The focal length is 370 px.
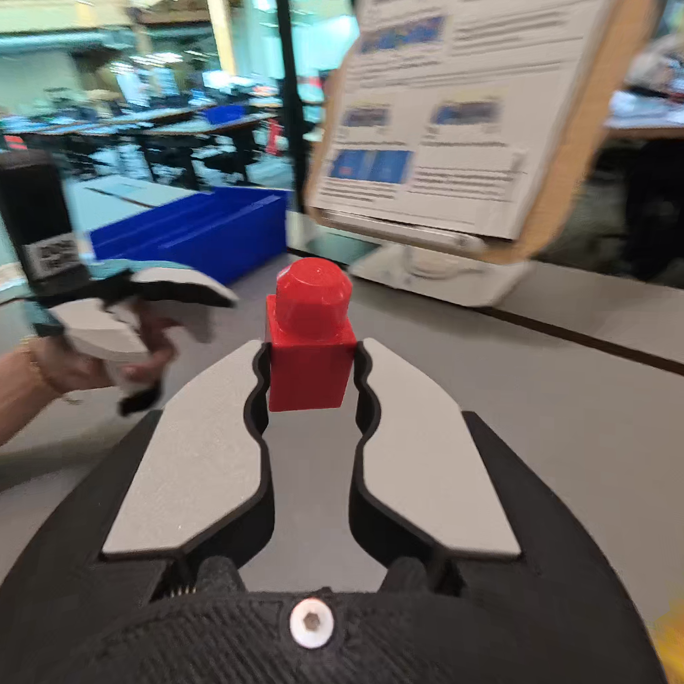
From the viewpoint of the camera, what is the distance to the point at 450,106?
425 millimetres

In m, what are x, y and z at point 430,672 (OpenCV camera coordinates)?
(0.011, 0.041, 0.044)

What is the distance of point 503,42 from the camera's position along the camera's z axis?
0.393 metres

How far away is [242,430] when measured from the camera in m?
0.084

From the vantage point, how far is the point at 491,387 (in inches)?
14.53

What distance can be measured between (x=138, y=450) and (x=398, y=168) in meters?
0.463

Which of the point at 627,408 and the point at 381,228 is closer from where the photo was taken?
the point at 627,408

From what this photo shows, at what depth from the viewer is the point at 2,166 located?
21.5cm

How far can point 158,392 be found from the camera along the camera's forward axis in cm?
32.5

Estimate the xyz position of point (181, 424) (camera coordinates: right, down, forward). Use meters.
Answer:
(-0.039, 0.020, 0.085)

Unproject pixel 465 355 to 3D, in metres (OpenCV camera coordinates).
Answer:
(0.131, 0.017, 0.412)

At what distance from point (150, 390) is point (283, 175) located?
507.1 centimetres

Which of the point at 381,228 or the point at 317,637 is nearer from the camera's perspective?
the point at 317,637

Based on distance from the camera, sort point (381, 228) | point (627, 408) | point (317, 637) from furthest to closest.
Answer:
1. point (381, 228)
2. point (627, 408)
3. point (317, 637)

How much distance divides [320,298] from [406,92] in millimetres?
436

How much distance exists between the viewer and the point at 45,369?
0.289 metres

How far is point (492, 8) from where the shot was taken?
0.399 metres

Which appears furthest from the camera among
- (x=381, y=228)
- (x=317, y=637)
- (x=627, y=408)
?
(x=381, y=228)

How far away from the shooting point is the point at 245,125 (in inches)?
128.55

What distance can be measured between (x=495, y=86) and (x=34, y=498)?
0.579m

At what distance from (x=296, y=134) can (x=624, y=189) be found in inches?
58.73

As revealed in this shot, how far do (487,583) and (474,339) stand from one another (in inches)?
15.78
